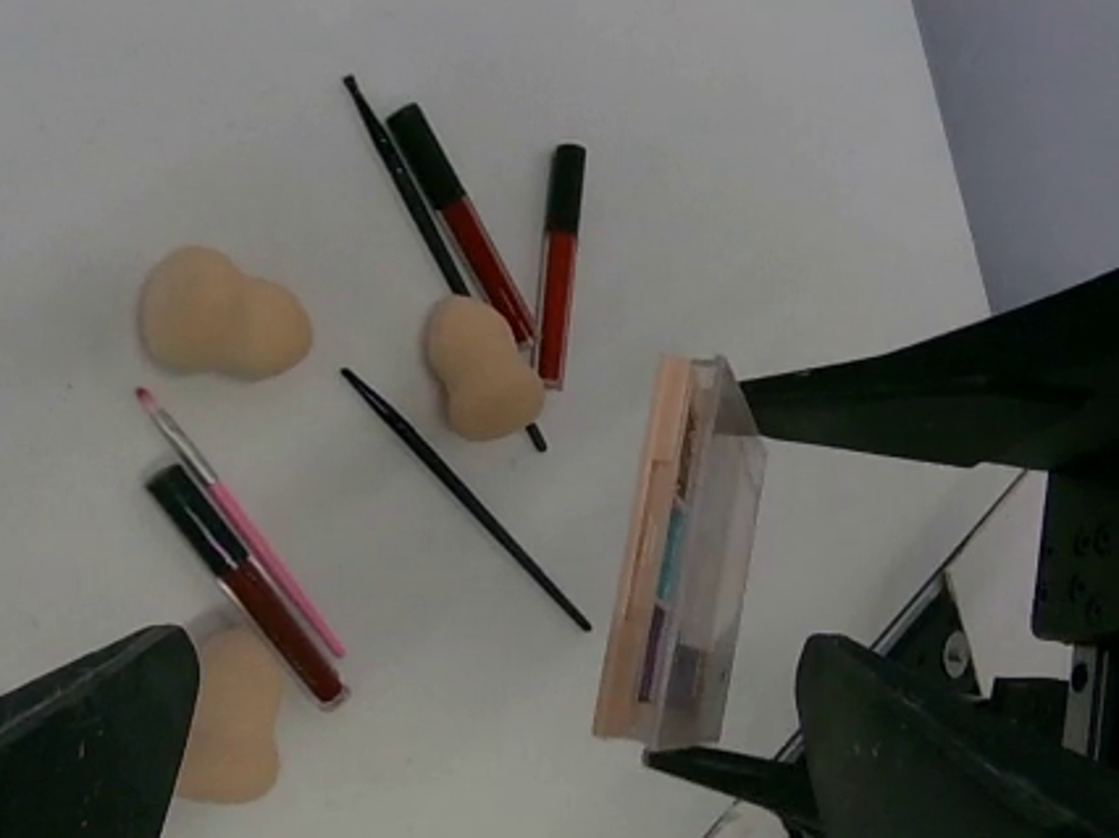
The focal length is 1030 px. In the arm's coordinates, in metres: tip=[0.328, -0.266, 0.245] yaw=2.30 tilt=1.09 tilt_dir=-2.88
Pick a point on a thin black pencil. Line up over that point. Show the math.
Thin black pencil: at (376, 403)
Going straight down, the gripper lands at: (60, 601)
Error right in the image ≈ 0.108 m
Error up in the image ≈ 0.071 m
Image right, in the arm's axes = (cos(yaw), sin(yaw)) = (cos(2.30), sin(2.30)) = (-0.666, 0.746)
Image up, in the arm's axes = (-sin(yaw), cos(yaw)) = (-0.746, -0.666)
Move = error right × image right + error up × image up = 0.108 × (-0.666, 0.746) + 0.071 × (-0.746, -0.666) = (-0.125, 0.033) m
New position = tip + move = (0.328, -0.266) + (-0.125, 0.033) = (0.203, -0.233) m
Length of the move = √((-0.125)² + 0.033²) = 0.129 m
Lined up before moving (within 0.02 m)? 0.129 ≥ 0.02, so no
